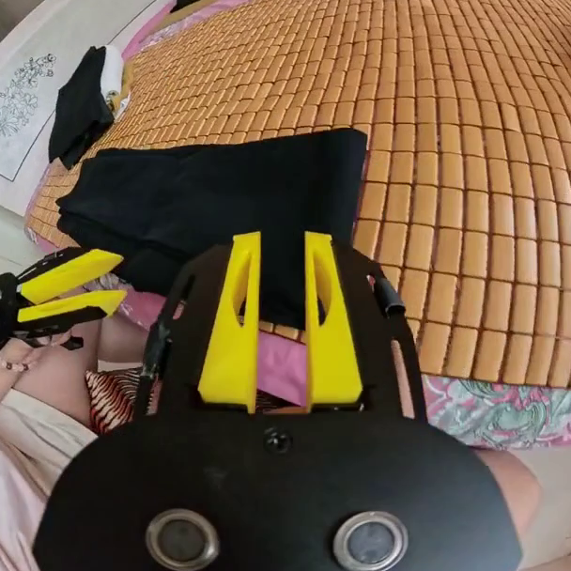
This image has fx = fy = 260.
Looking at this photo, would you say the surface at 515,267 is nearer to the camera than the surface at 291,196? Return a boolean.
true

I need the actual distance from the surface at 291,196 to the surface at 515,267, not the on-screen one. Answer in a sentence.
As the crow flies, the surface at 291,196 to the surface at 515,267 is 234 millimetres.

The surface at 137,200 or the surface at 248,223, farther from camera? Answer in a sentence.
Between the surface at 137,200 and the surface at 248,223, the greater distance from the camera belongs to the surface at 137,200.

